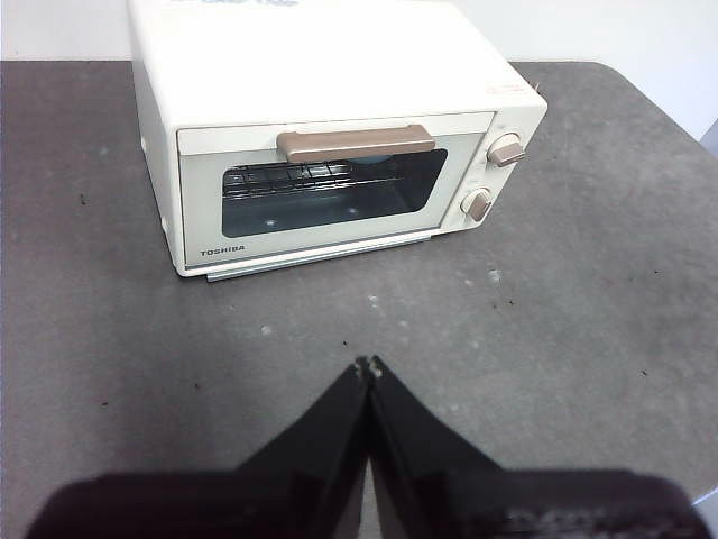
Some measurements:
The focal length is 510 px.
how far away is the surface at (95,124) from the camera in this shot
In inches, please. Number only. 25.3
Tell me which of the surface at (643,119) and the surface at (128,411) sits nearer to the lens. surface at (128,411)
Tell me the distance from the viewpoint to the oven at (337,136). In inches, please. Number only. 16.4
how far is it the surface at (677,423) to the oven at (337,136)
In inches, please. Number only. 18.4
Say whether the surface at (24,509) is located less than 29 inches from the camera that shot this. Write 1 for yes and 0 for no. 1
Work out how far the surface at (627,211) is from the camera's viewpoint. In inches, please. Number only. 30.8
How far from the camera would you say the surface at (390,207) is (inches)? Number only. 21.5
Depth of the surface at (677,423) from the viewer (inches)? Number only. 21.5
